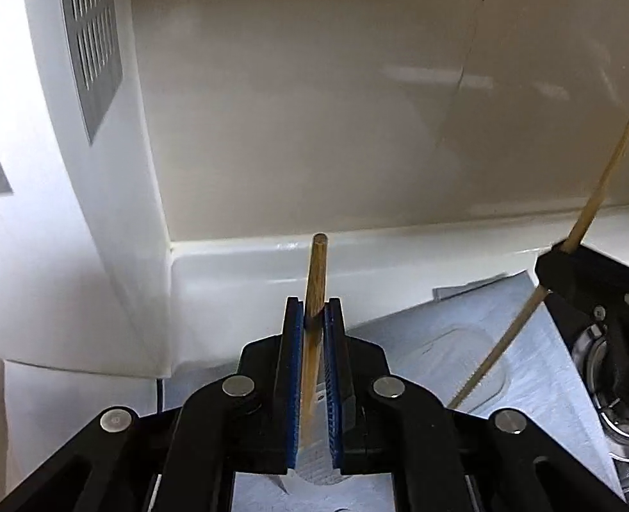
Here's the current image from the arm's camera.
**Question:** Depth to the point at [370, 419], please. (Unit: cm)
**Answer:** 7.6cm

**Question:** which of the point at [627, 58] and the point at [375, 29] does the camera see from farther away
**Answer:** The point at [627, 58]

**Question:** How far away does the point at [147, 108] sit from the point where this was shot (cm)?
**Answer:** 24.8cm

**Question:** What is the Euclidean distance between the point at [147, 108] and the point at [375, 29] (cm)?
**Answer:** 16.9cm

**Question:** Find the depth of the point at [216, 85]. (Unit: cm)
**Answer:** 24.7cm

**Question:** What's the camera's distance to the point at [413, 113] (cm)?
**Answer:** 29.7cm

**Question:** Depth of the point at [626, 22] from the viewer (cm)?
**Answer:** 24.0cm

